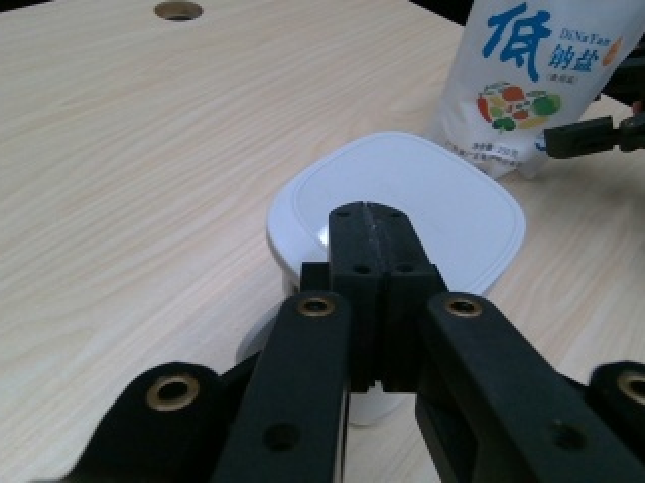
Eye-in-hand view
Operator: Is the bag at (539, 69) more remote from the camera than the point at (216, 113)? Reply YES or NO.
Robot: NO.
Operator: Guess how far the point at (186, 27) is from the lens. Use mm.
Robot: It's about 443 mm away.
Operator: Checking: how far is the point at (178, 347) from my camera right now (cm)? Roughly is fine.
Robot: 23 cm, roughly.
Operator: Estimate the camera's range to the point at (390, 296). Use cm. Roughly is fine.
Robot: About 8 cm.
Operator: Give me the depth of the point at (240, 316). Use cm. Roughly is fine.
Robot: It's about 25 cm away.
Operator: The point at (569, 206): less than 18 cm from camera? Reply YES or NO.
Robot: NO.
